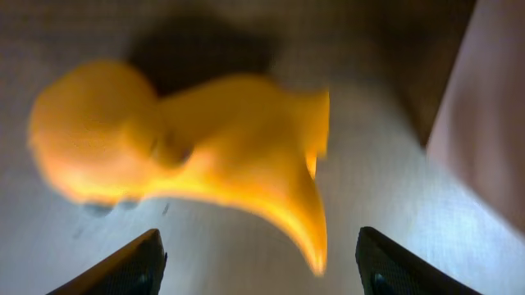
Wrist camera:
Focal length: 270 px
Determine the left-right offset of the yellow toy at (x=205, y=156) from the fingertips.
Left: 0.8 inches.
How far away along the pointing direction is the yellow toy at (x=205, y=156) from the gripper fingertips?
About 0.8 inches.
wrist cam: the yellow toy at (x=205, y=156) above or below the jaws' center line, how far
Up: 1.0 inches.
